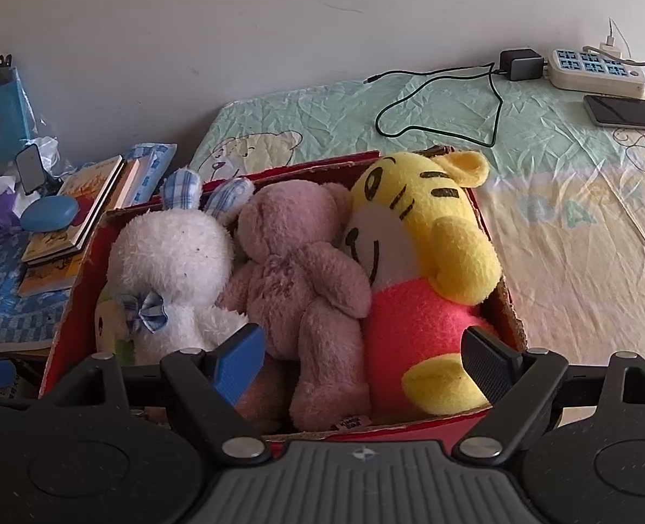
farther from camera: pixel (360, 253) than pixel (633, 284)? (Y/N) N.
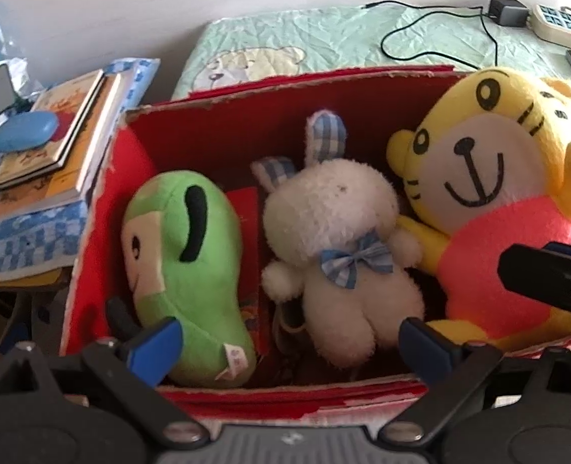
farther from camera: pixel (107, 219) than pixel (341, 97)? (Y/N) N.
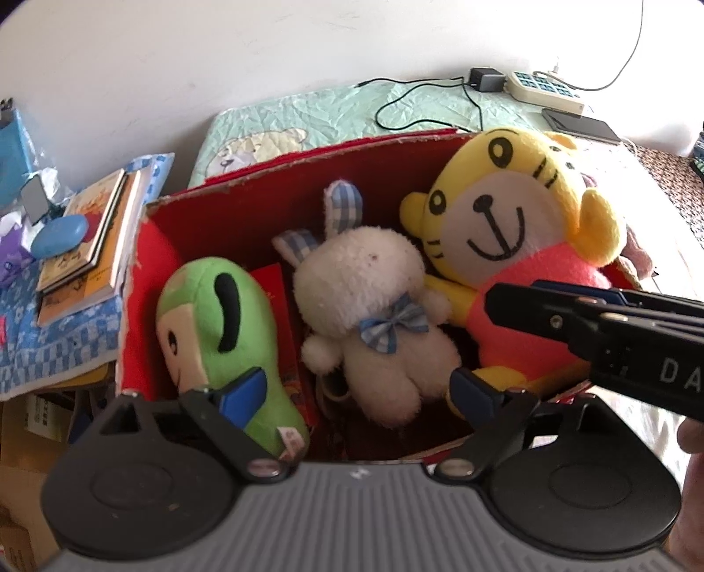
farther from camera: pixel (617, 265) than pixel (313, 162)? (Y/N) N.
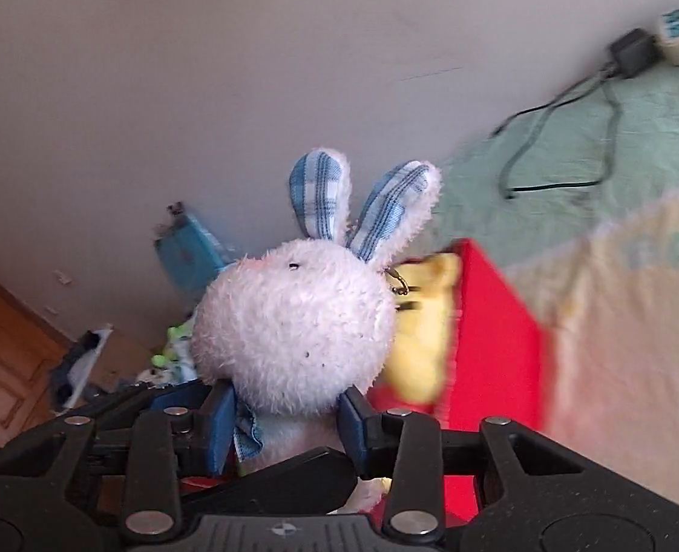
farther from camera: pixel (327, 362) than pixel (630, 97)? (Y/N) N.
